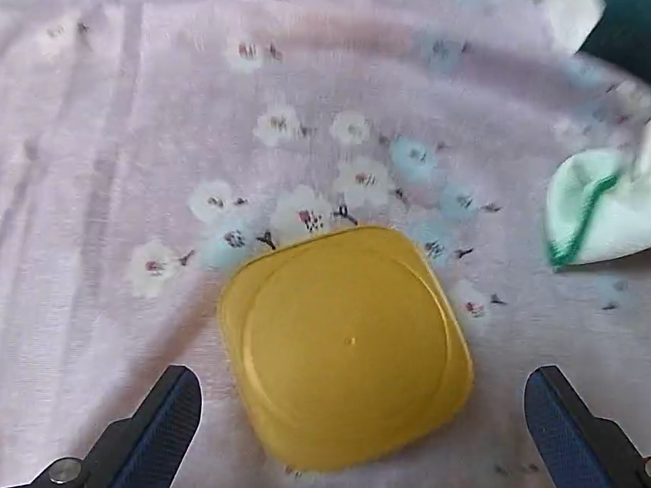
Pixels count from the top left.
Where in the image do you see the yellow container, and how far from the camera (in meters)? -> (344,348), 0.128 m
